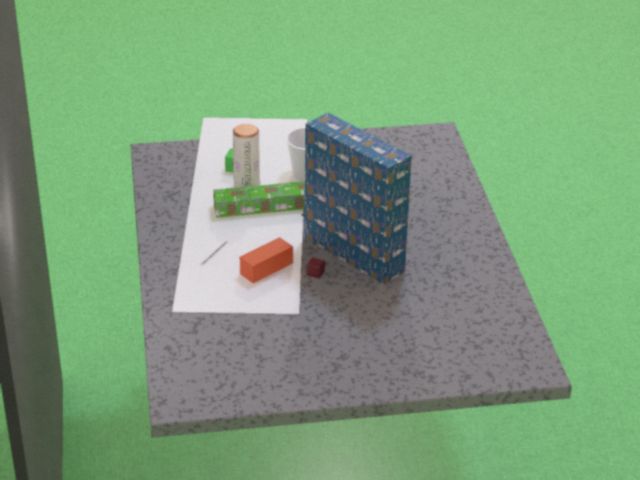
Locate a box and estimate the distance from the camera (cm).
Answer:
[357, 197], 249.1 cm

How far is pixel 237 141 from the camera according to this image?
2717 mm

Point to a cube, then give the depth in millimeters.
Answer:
[315,267], 2541 millimeters

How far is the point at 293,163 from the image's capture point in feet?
9.193

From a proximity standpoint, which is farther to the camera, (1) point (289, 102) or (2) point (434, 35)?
(2) point (434, 35)

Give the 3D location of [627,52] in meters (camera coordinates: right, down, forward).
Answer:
(1.035, -0.631, 4.680)

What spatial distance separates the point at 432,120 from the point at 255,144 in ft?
5.427

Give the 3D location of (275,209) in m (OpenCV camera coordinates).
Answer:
(-0.087, -0.060, 2.724)

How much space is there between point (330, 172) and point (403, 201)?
14.8cm

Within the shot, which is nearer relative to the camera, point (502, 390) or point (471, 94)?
point (502, 390)

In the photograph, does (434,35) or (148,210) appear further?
(434,35)

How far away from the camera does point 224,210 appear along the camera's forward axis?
2.703m

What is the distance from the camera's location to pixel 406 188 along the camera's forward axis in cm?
246.0

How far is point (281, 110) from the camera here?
433.9cm

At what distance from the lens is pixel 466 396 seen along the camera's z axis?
229.8cm

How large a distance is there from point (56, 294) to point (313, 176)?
1.228m

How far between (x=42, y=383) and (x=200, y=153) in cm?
58.4

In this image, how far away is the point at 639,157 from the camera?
13.568ft

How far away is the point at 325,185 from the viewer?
2545mm
